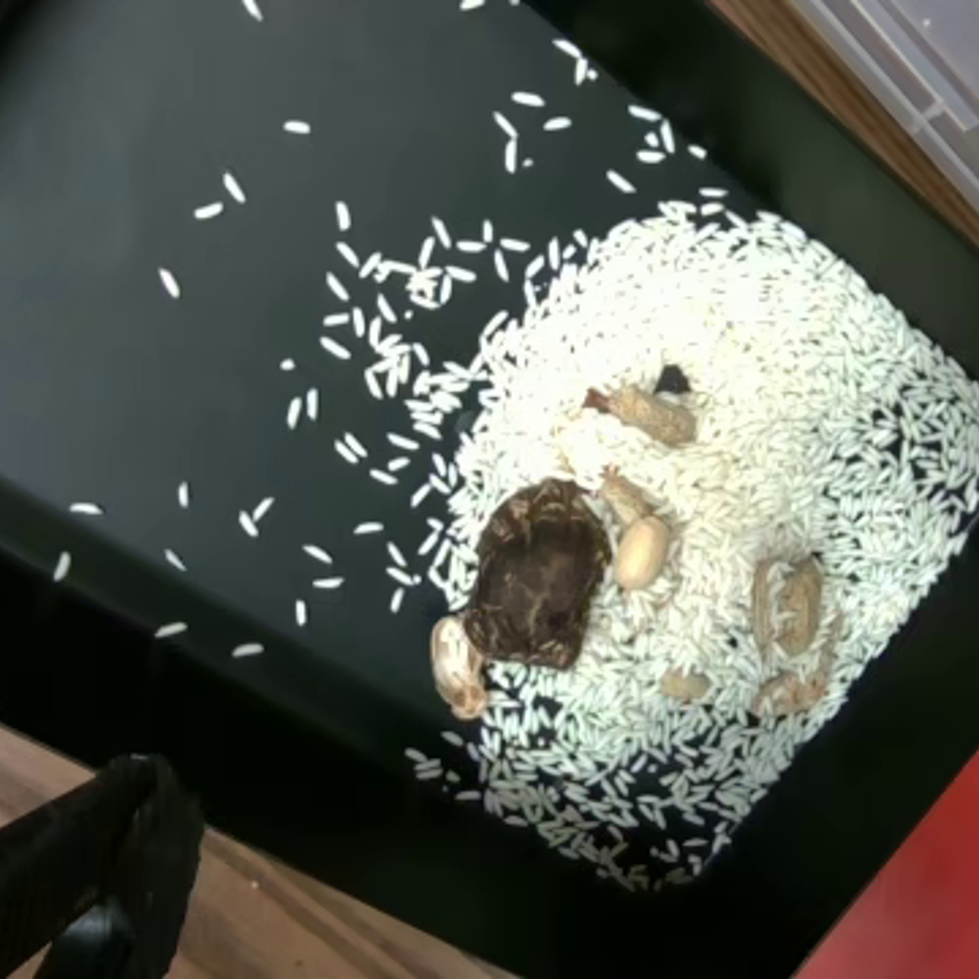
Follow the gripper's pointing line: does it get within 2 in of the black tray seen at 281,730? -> No
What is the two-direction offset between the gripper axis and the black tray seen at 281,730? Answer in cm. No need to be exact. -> Left by 8 cm; down by 7 cm
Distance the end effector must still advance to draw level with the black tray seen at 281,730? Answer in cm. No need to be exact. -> 9 cm
